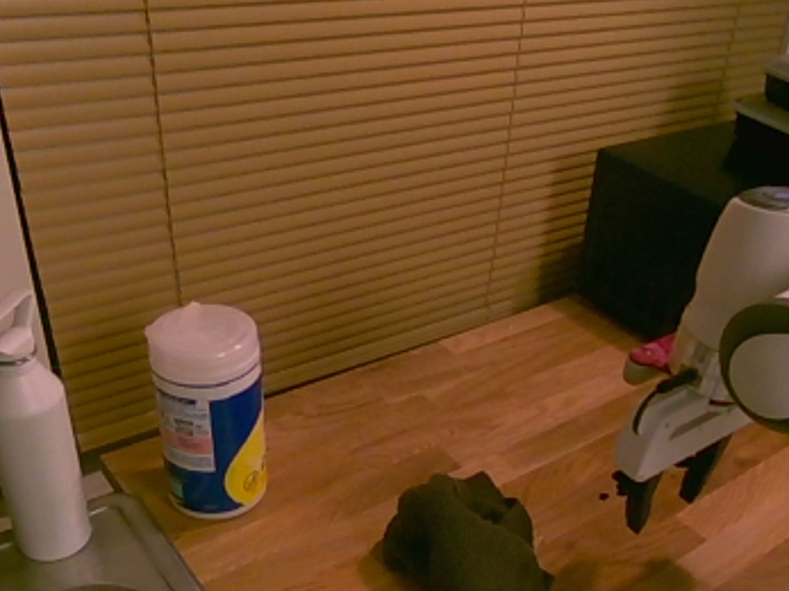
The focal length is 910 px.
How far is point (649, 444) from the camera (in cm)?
77.6
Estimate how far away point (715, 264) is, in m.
0.739
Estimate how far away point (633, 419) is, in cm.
78.5
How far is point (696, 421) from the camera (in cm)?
81.5
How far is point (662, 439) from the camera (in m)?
0.783
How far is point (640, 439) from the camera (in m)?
0.782
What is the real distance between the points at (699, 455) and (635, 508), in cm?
9.5
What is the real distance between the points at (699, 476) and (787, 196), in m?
0.318
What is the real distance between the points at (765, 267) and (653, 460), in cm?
19.2
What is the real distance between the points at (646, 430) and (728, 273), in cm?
14.8
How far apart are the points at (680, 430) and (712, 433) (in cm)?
5.8
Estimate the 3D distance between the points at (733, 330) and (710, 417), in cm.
18.0
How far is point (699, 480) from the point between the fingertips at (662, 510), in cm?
4.8
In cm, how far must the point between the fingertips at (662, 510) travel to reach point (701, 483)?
4.9
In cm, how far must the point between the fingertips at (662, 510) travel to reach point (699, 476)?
5.1
